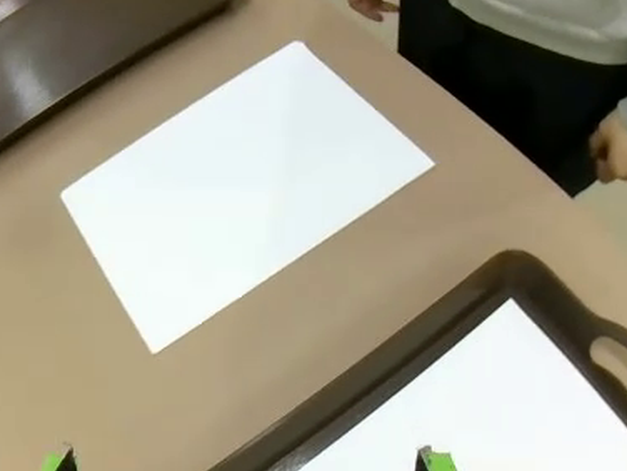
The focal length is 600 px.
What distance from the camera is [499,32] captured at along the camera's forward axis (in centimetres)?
62.4

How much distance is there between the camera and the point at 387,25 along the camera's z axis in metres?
1.875

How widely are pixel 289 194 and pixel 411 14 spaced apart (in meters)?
0.352

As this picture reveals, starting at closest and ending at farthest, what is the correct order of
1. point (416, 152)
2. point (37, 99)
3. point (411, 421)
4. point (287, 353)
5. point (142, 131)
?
1. point (411, 421)
2. point (287, 353)
3. point (416, 152)
4. point (142, 131)
5. point (37, 99)

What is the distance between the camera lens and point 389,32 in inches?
73.14

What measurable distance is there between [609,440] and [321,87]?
0.419m

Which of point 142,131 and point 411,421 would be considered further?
point 142,131

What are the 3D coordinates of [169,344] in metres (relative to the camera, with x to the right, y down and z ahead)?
(-0.118, 0.089, 0.478)

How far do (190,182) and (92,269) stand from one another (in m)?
0.123

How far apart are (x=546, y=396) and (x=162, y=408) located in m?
0.299

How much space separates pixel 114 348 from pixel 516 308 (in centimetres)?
33.2

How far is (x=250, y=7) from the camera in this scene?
2.218 feet

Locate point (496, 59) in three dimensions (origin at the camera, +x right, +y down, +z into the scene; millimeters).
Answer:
(214, -205, 661)

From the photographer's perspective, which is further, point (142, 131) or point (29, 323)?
point (142, 131)

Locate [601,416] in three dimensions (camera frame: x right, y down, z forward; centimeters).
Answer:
(22.2, 13.1, 40.8)

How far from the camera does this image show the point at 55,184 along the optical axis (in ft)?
1.893

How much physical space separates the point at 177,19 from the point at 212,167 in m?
0.234

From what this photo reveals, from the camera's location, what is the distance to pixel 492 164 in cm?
53.5

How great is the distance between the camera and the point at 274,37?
0.645m

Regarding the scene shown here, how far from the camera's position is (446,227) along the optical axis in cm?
50.7

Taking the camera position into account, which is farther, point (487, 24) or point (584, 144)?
point (584, 144)

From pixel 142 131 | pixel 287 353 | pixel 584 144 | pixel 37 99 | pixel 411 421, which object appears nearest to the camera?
pixel 411 421

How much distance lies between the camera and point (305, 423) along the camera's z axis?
1.385ft
